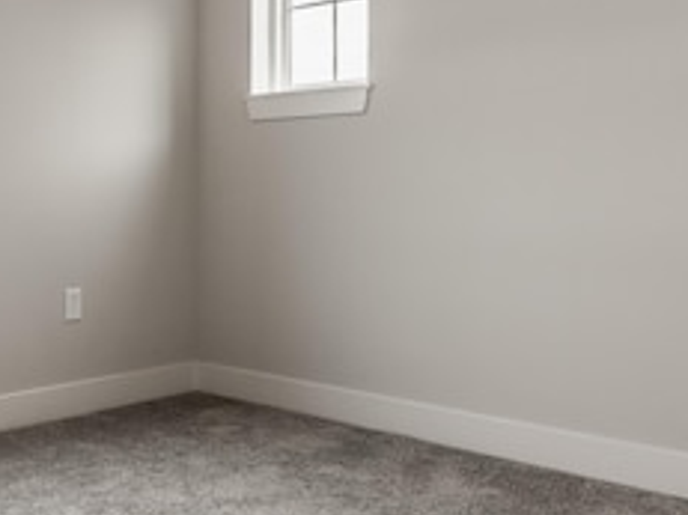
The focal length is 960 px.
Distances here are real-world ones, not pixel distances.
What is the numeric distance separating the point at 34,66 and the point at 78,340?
111 centimetres

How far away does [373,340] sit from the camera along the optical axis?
3781 mm

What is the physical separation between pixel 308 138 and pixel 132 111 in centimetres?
74

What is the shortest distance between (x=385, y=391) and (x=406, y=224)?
2.07 feet

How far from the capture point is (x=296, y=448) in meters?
3.44

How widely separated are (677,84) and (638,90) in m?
0.11

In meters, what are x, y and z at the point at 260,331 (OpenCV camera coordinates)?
(-0.36, 0.31, 4.12)

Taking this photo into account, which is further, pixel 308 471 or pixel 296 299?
pixel 296 299

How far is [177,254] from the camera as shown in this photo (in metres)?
4.21

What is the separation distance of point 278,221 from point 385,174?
1.81 ft

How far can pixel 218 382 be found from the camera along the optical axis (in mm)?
4260

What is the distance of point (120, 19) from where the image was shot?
3.84 m

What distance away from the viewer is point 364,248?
149 inches

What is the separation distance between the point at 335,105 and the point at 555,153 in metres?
0.88

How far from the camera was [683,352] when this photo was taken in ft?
10.4

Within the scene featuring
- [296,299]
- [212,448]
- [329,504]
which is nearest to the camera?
[329,504]

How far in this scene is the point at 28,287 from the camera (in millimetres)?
3538

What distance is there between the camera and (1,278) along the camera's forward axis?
3.43 metres

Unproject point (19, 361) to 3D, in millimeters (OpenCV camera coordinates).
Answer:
(-1229, 404, 3523)

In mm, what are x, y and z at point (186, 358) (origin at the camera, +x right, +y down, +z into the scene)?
(-713, 455, 4298)

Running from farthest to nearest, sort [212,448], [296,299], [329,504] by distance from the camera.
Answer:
1. [296,299]
2. [212,448]
3. [329,504]

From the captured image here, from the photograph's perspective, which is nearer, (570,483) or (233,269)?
(570,483)
